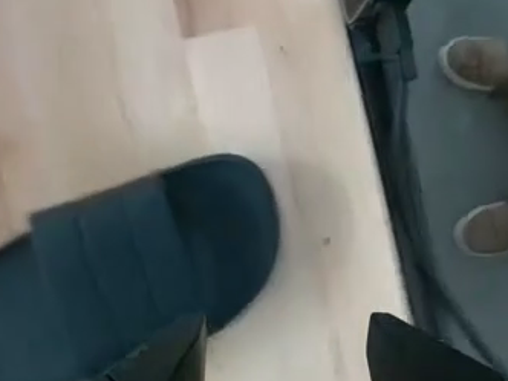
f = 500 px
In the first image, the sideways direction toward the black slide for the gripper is left.
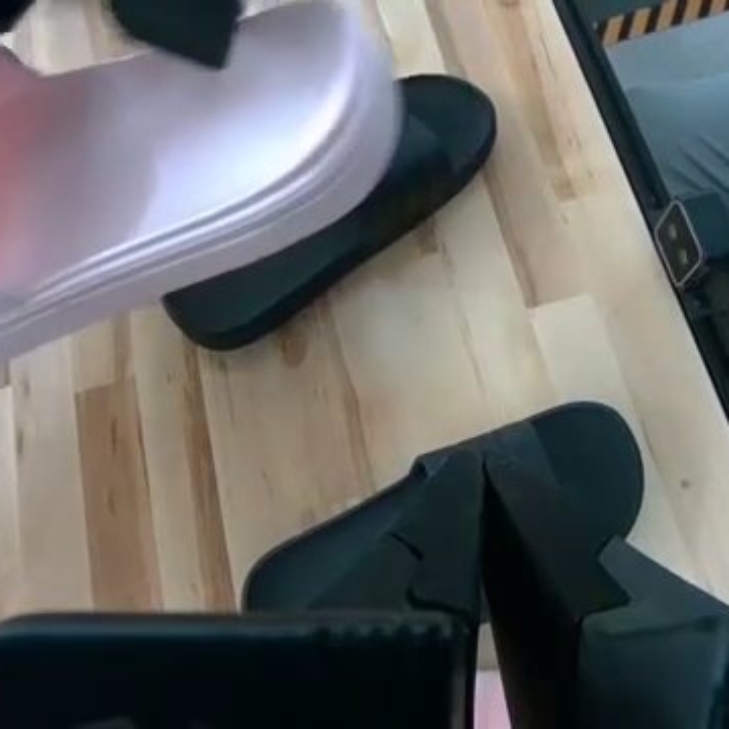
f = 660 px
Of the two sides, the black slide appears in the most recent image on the left.
